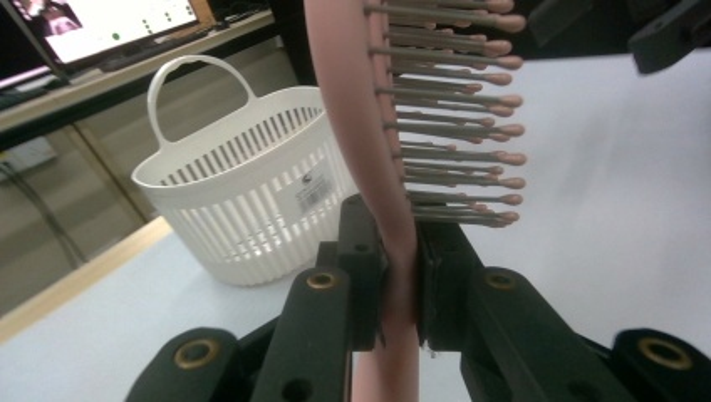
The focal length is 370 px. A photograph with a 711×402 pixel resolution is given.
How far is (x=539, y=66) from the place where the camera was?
479 mm

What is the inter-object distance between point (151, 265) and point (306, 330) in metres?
0.34

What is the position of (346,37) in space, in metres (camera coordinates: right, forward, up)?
(-0.002, 0.060, 0.027)

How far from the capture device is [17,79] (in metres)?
1.29

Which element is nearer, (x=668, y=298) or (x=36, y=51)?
(x=668, y=298)

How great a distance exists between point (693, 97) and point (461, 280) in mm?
404

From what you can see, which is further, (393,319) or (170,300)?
(170,300)

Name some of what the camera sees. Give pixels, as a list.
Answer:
- pink hairbrush [394, 126]

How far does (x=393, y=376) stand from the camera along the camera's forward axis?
3.42 inches

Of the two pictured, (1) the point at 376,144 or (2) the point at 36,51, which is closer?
(1) the point at 376,144

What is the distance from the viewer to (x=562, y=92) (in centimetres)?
40.5

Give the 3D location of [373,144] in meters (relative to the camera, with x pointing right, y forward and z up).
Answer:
(0.003, 0.069, 0.011)

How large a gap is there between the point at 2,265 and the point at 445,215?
1.50 meters

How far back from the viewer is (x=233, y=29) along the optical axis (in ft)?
4.44

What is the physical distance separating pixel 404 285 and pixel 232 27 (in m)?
1.53

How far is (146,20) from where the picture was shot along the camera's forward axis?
151.9cm

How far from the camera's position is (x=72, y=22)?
1.35 metres

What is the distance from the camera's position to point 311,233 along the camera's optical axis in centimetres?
26.8
